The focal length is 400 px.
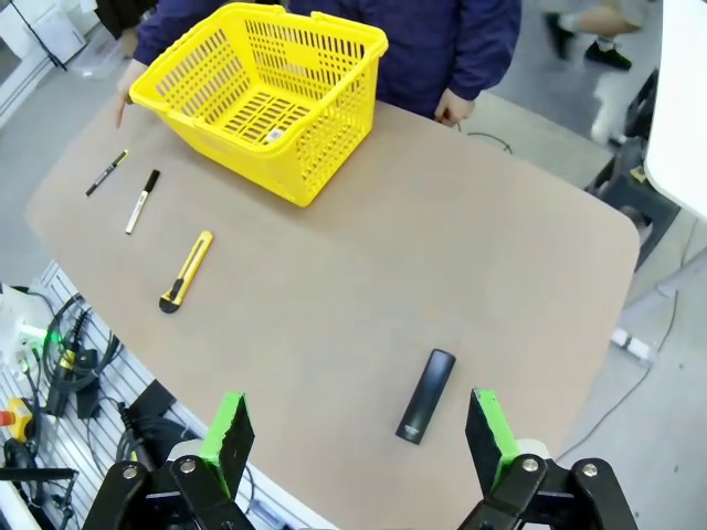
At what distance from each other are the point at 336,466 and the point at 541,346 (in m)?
0.31

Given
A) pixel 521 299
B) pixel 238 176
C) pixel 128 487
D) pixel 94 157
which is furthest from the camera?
pixel 94 157

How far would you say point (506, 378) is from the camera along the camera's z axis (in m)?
0.48

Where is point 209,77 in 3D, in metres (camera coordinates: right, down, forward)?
(-0.262, -0.359, 0.632)

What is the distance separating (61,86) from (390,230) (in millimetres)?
3584

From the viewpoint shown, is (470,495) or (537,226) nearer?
(470,495)

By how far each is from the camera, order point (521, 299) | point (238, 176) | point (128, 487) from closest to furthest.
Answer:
point (128, 487)
point (521, 299)
point (238, 176)

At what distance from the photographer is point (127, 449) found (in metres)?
0.63

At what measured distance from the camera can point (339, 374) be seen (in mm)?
510

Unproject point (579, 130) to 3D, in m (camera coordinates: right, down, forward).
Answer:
(1.127, -0.731, 1.706)

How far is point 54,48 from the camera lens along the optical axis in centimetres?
244.2

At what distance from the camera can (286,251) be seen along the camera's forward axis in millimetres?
588

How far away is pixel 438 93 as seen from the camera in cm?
77.2

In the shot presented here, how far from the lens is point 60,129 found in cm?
225.2

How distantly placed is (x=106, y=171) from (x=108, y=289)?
0.945 ft

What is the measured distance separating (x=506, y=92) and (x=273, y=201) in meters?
1.74

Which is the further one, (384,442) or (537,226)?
(537,226)

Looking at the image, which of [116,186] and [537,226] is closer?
[537,226]

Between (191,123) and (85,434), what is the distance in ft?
2.21

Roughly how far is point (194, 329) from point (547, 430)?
0.51m

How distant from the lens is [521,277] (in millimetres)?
522

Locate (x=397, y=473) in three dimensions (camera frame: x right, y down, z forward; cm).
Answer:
(5.2, 24.2, 45.3)

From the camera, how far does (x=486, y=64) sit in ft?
2.18
